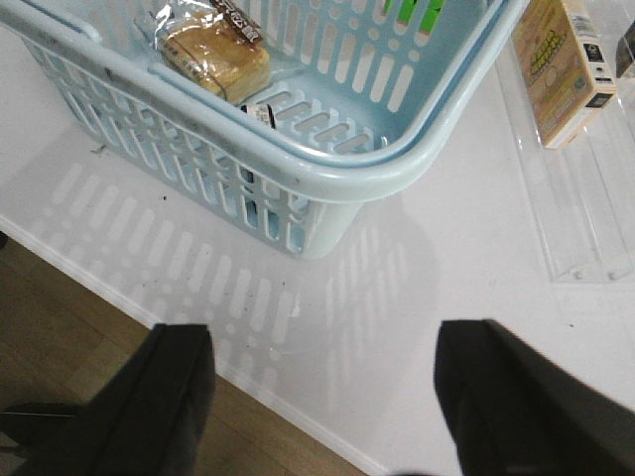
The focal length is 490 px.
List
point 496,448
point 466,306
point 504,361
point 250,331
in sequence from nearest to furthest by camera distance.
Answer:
point 496,448, point 504,361, point 250,331, point 466,306

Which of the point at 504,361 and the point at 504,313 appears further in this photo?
the point at 504,313

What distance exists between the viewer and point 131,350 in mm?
1094

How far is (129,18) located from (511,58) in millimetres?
396

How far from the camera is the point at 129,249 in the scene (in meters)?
0.40

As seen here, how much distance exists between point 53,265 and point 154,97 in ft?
0.69

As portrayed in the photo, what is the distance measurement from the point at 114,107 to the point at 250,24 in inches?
6.52

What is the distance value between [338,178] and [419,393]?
0.22 meters

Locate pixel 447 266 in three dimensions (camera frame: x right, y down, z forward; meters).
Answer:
(0.116, 0.034, 0.423)

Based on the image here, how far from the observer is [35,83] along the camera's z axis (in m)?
0.46

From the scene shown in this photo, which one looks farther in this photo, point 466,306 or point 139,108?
point 466,306

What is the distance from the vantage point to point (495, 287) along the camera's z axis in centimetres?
41.9

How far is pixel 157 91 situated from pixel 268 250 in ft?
0.63

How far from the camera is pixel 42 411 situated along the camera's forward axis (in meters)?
0.95

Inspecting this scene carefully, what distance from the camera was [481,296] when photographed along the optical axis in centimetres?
41.4

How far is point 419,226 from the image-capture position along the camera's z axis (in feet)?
1.43

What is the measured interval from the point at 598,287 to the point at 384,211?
0.20 meters

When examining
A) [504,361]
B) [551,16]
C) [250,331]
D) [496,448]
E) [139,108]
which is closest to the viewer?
[496,448]

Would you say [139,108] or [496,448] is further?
[139,108]

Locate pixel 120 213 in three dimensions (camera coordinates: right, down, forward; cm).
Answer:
(-16.1, -1.1, 40.9)

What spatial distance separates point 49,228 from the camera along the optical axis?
396 mm

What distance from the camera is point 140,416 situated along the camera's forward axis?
0.08m

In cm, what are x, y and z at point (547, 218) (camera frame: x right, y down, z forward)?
(21.6, -0.7, 45.7)
